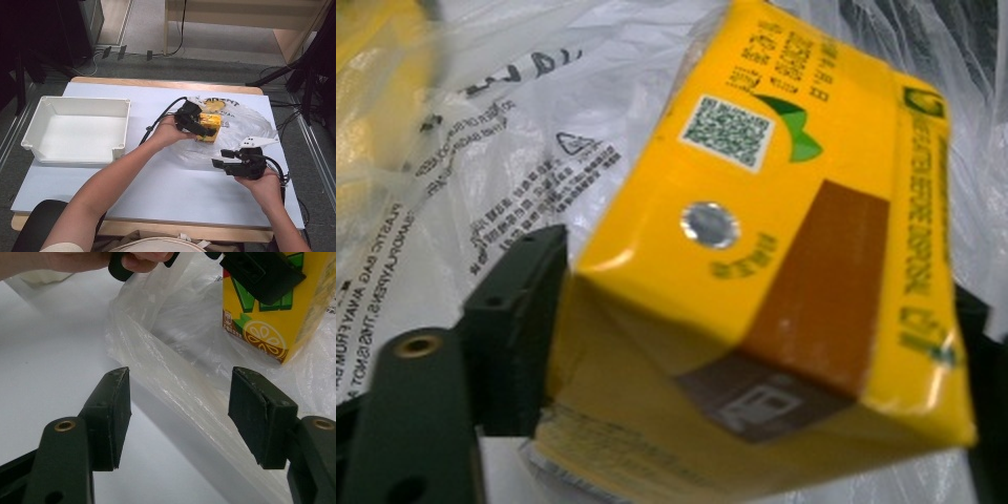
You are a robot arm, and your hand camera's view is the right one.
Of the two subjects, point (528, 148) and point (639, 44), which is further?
point (639, 44)

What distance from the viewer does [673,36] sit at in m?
0.22

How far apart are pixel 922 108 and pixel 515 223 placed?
12.8 cm

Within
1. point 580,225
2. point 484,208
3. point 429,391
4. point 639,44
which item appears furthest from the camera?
point 639,44

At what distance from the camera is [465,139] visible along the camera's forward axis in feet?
0.51

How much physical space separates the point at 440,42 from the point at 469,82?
0.01 meters

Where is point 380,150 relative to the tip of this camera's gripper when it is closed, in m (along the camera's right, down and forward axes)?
(-0.094, -0.033, 0.023)

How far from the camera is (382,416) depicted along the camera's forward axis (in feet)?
0.18

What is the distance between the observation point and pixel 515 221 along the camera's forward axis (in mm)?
155

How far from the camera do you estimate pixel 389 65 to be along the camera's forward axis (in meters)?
0.14

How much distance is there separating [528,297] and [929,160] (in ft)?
0.20

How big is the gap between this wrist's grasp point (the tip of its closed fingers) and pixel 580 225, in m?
0.07

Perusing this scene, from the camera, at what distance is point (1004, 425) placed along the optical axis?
0.06 meters

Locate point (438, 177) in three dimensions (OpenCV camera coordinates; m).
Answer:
(-0.075, -0.024, 0.143)

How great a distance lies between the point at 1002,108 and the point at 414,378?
20.9 centimetres

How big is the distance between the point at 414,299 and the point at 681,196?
0.380 feet

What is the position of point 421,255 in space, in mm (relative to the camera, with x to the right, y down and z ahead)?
(-73, 1, 130)

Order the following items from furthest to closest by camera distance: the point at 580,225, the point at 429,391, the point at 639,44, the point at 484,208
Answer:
the point at 639,44 > the point at 580,225 > the point at 484,208 > the point at 429,391

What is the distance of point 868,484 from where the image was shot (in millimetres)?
149

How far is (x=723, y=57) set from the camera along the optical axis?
2.54 inches

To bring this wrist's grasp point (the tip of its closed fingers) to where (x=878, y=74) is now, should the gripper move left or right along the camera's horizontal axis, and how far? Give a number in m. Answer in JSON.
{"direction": "right", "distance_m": 0.024}

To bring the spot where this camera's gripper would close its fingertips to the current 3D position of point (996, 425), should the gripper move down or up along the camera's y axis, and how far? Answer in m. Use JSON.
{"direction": "down", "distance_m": 0.022}

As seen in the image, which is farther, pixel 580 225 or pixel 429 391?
pixel 580 225

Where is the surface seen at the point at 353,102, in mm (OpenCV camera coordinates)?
(-94, -44, 130)

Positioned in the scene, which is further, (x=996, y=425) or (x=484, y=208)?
(x=484, y=208)

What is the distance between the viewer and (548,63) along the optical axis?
0.18 metres
